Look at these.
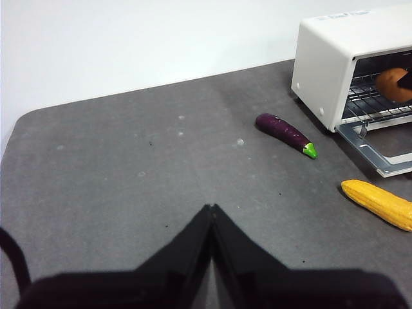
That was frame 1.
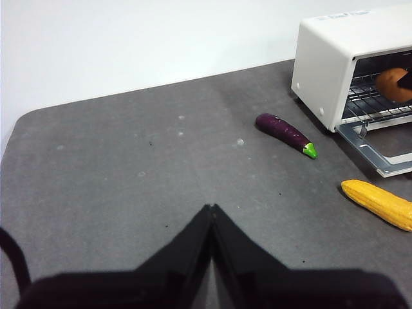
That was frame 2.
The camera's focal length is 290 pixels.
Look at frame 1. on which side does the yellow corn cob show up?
right
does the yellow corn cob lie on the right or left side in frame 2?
right
